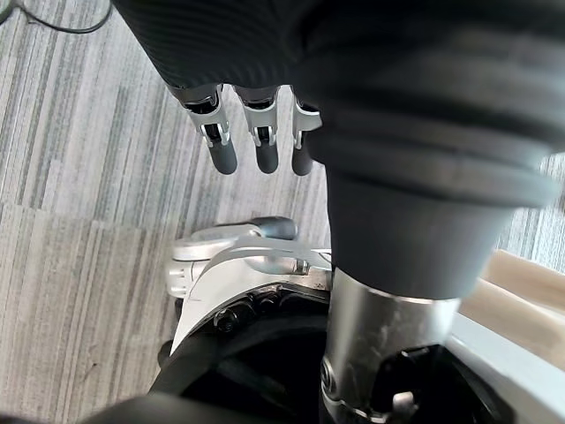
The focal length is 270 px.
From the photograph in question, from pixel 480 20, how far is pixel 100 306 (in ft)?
2.094

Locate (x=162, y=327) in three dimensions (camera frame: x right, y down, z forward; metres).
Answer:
(-0.250, 0.211, 0.524)

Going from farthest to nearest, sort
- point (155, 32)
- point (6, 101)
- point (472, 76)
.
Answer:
point (6, 101) > point (155, 32) > point (472, 76)

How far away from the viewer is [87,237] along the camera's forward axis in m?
0.502

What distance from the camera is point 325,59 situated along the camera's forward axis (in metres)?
0.054

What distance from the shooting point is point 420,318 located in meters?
0.061

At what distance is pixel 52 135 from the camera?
49.2 centimetres

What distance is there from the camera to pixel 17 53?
0.479 m

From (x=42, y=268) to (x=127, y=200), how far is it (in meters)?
0.194

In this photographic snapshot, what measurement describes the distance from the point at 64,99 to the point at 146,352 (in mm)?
502

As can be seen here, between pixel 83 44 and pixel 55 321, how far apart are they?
520 millimetres

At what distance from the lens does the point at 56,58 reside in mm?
491

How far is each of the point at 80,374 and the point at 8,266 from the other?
239mm

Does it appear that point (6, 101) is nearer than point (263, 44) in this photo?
No

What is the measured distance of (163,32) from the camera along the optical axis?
2.64 inches

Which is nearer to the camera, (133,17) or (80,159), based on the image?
(133,17)

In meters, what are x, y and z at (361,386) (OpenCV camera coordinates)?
(0.018, 0.043, 0.069)

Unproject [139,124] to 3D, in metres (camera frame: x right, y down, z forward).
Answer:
(-0.291, -0.182, 0.514)

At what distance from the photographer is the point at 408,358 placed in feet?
0.209

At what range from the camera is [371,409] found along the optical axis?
0.070 m

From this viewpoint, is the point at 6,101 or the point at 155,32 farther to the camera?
the point at 6,101

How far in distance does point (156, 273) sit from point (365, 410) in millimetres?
534

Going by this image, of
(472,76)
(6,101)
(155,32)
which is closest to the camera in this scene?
(472,76)
